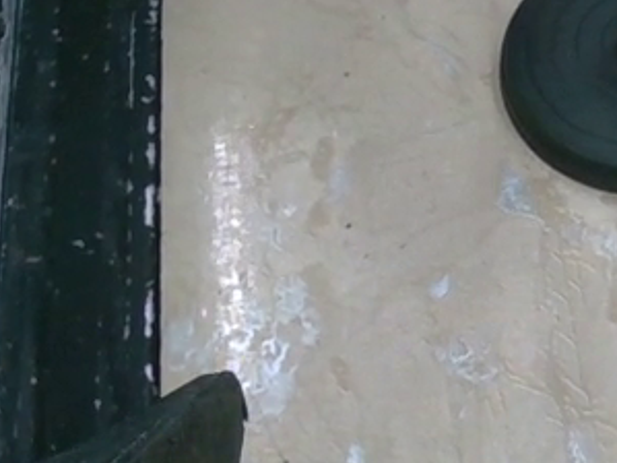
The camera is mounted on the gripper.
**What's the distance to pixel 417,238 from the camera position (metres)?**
Roughly 0.347 metres.

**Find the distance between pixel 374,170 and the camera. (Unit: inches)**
Close to 14.3 inches.

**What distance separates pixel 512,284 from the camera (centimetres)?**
Roughly 33.1 centimetres.

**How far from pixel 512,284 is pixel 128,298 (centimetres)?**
roughly 14.7 centimetres

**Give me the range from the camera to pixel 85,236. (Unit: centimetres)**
Approximately 37.5 centimetres.

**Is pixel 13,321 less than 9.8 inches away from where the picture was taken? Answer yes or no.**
No

